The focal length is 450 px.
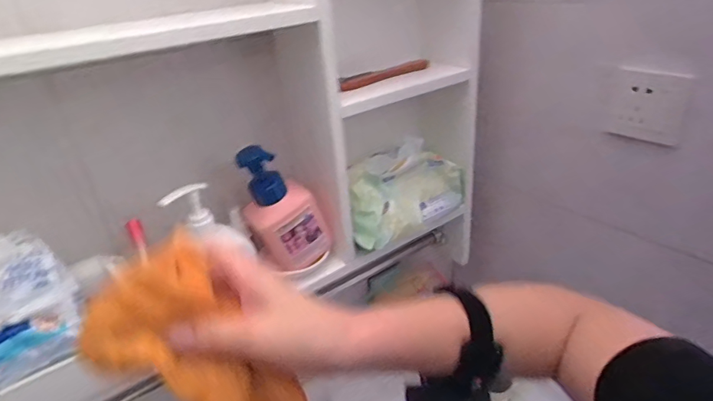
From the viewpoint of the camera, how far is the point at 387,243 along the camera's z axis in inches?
24.46

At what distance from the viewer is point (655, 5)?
51.8 cm

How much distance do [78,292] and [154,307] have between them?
0.230m

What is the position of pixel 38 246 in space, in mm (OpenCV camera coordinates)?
(-305, 44, 430)

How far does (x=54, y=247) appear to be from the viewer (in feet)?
1.672

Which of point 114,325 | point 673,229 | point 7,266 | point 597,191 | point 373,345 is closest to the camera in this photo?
point 114,325

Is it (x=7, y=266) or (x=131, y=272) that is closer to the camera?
(x=131, y=272)

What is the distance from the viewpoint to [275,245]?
0.573 m

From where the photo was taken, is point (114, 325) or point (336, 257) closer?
point (114, 325)

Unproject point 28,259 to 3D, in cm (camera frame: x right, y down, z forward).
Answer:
(-31.0, 5.6, 42.3)

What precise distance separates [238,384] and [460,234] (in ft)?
1.829

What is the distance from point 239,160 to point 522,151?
45.4 centimetres

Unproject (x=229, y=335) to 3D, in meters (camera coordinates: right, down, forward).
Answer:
(-0.080, 0.085, 0.282)

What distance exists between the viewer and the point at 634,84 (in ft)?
1.802

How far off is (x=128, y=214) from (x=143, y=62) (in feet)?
0.580

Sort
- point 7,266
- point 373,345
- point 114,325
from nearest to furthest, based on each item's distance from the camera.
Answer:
point 114,325 → point 373,345 → point 7,266

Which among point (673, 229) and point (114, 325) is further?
point (673, 229)

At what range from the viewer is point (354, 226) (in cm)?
61.6

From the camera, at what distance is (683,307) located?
2.000 feet

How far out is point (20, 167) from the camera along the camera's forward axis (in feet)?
1.545

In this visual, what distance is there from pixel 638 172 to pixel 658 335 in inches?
13.39

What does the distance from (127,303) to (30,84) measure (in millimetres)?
304

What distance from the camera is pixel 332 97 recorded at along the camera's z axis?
20.27 inches
